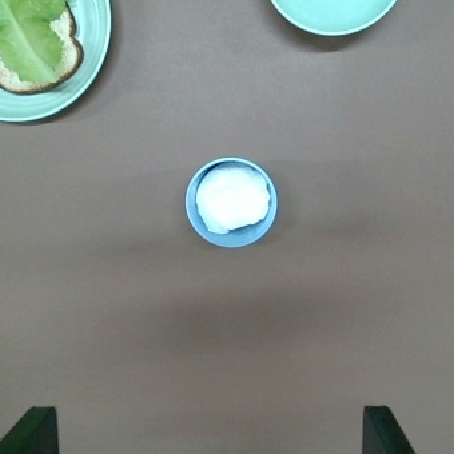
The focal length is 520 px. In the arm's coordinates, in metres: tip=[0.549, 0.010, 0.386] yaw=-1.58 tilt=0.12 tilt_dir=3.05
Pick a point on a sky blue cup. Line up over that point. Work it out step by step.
Sky blue cup: pixel (242, 237)
Going straight down, the gripper lands at: (237, 214)
Error right in the picture ≈ 0.005 m
Error up in the picture ≈ -0.023 m
Picture right, in the arm's axes = (cos(yaw), sin(yaw)) = (cos(-1.58), sin(-1.58)) = (-0.009, -1.000)
Picture up, in the arm's axes = (-sin(yaw), cos(yaw)) = (1.000, -0.009)
Move = error right × picture right + error up × picture up = 0.005 × (-0.009, -1.000) + (-0.023) × (1.000, -0.009) = (-0.023, -0.005) m
Goal = tip + move = (0.549, 0.010) + (-0.023, -0.005) = (0.526, 0.005) m
Distance to move = √((-0.023)² + (-0.005)²) = 0.024 m
Lined up already (within 0.02 m)? 0.024 ≥ 0.02, so no
